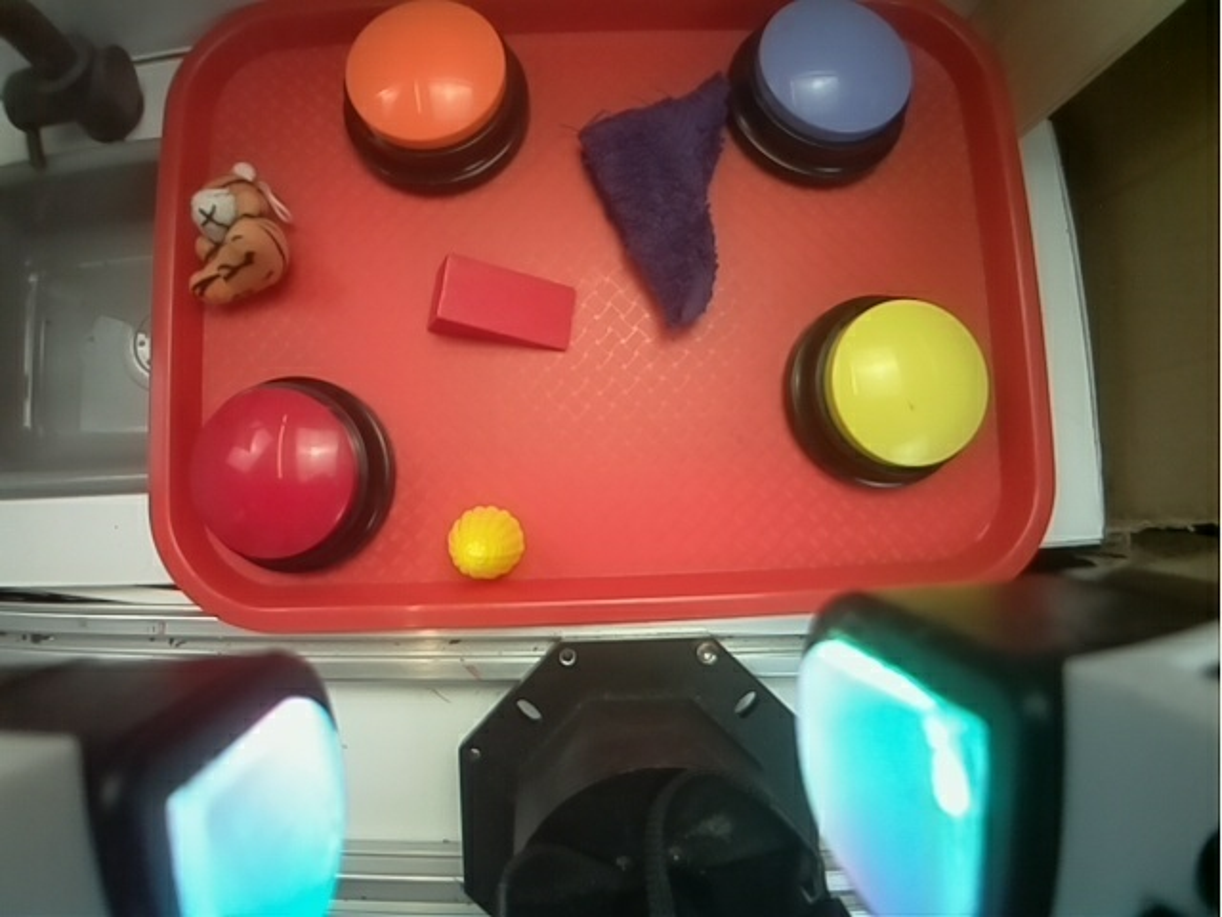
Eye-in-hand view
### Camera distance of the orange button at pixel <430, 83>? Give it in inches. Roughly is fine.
The orange button at pixel <430, 83> sits about 10 inches away.

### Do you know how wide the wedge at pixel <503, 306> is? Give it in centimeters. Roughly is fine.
Maybe 3 centimeters.

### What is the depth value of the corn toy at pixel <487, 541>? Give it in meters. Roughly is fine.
Looks like 0.26 meters.

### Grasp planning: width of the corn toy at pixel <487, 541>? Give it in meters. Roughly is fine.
0.03 meters wide.

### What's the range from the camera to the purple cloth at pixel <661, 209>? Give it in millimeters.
265 millimeters from the camera.

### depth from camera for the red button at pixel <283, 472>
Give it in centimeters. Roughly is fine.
About 25 centimeters.

